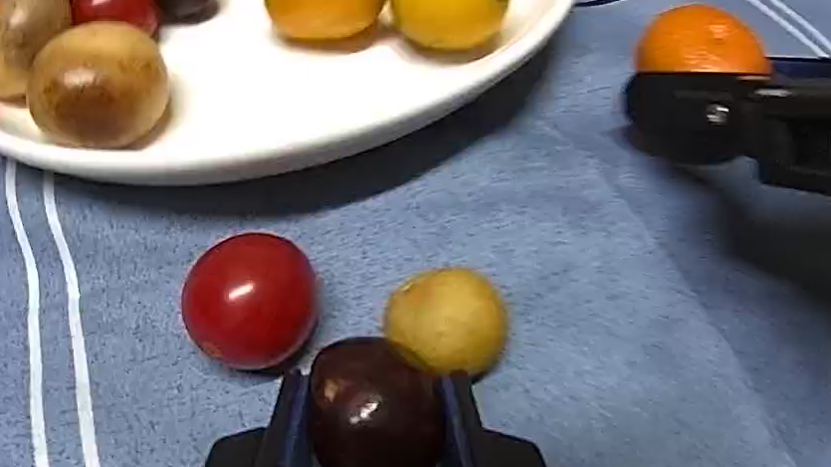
The red tomato at x=248, y=302 has a width of 30 mm.
The distance from the camera to the large orange at x=696, y=37 is 154 mm.
Comparing the white plate with the red tomato at x=248, y=302, the object at greater depth is the white plate.
Seen from the camera, the small yellow fruit at x=447, y=320 lies at a depth of 124 mm.
